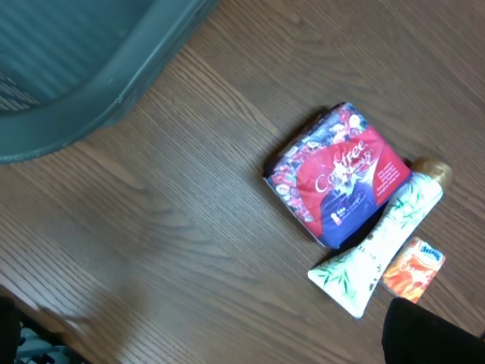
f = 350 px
State the lateral offset of the tube at (x=348, y=275) with respect to the gripper tips. Give it in cm.

right: 17.7

how far in front of the tool tip is the tube at (x=348, y=275), along the approach
Give it in cm. Just the number.

25.1

